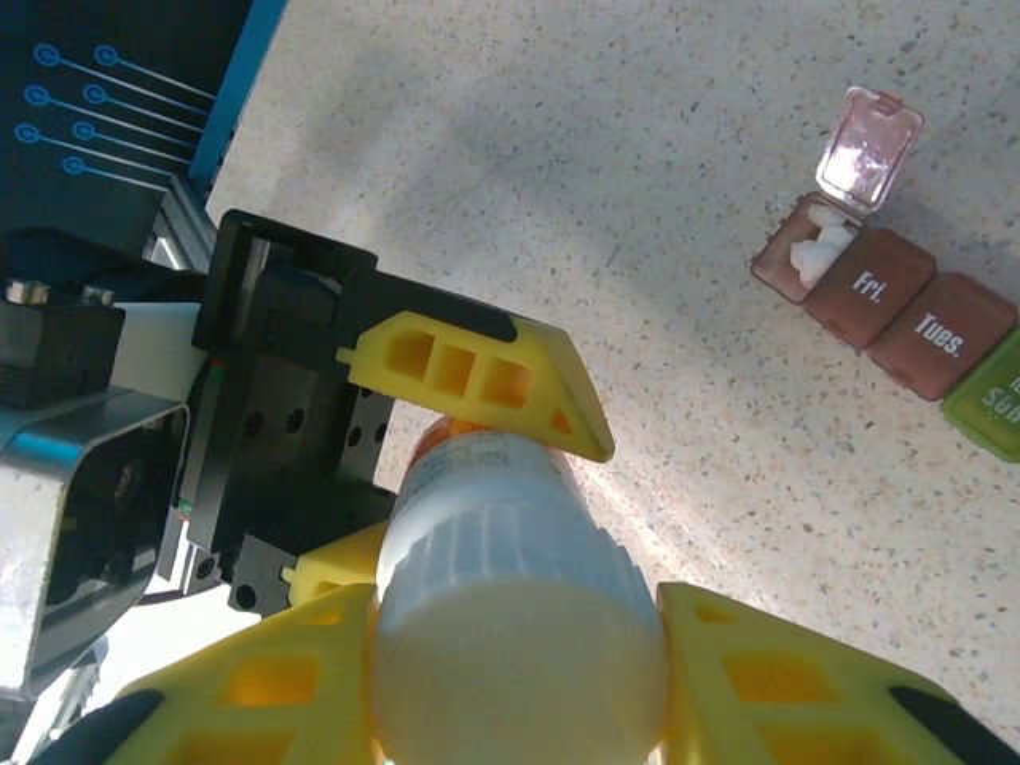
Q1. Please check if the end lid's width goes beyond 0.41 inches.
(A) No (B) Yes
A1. (B)

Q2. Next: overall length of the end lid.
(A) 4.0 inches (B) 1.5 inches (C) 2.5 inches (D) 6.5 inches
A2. (B)

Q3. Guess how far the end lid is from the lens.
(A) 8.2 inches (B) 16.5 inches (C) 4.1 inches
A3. (A)

